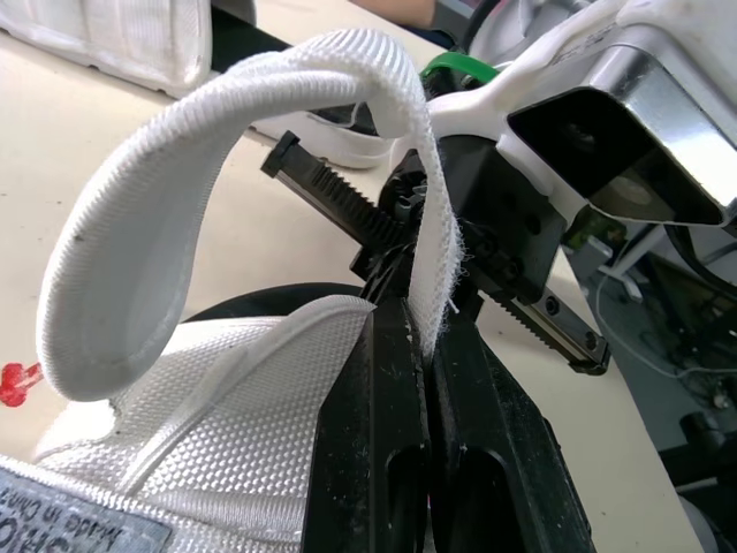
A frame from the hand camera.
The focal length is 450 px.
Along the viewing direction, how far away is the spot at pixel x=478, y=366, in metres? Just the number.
0.068

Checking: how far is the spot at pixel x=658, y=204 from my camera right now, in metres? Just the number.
0.092

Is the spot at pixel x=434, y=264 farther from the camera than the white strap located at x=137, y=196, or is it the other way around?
spot at pixel x=434, y=264

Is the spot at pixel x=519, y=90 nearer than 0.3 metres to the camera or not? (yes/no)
Yes

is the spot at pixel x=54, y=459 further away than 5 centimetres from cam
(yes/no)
Yes

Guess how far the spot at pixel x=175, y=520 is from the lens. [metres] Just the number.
0.082

